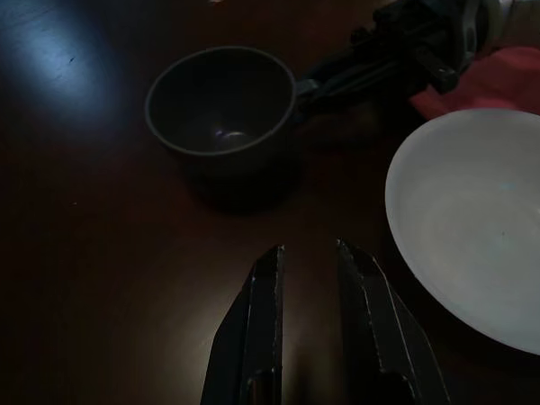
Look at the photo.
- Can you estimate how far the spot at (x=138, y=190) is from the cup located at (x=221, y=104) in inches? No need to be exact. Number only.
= 4
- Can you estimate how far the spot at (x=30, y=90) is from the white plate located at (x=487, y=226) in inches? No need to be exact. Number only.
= 16
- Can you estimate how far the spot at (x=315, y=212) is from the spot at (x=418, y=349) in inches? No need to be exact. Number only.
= 7
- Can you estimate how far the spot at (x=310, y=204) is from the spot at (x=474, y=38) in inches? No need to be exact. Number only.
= 6
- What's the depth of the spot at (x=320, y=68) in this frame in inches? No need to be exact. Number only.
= 11
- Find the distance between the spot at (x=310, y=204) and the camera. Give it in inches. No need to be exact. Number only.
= 10
